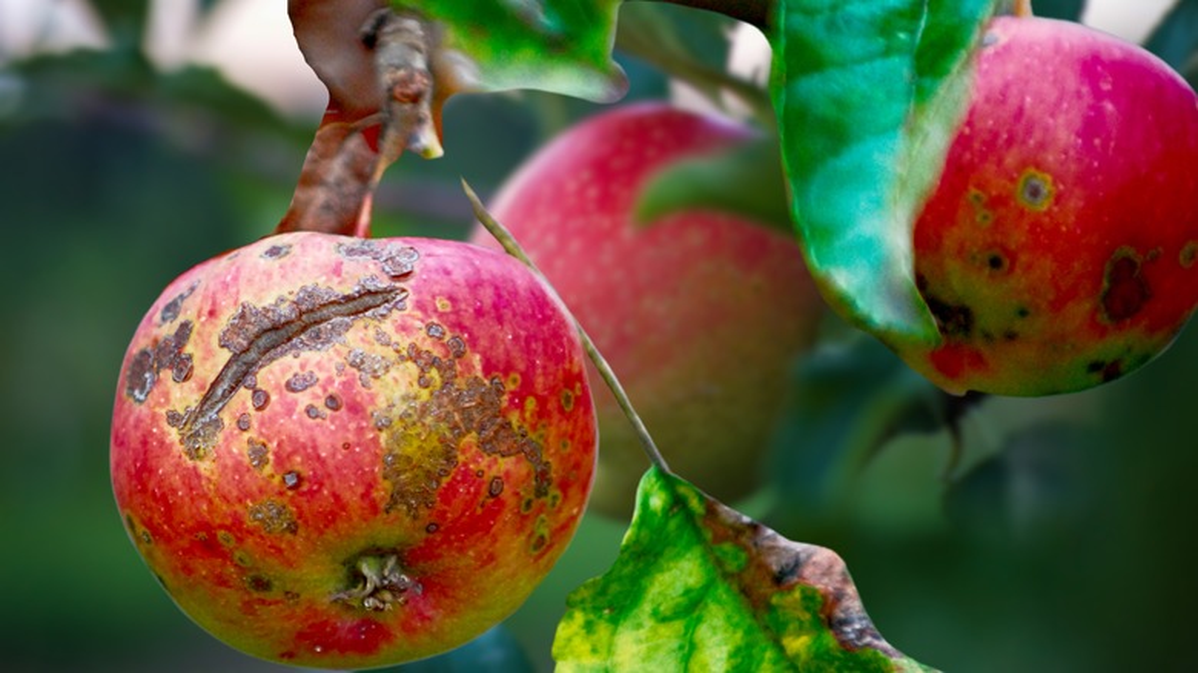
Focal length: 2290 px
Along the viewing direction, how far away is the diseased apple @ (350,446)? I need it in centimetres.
around 32.5 centimetres

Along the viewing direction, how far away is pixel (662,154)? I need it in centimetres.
around 48.8 centimetres

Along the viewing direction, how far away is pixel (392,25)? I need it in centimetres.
around 36.1 centimetres

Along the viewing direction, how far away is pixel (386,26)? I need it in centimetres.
around 36.1 centimetres

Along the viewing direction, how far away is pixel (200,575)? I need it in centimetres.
around 33.5 centimetres

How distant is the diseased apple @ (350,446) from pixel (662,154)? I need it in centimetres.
around 17.8 centimetres

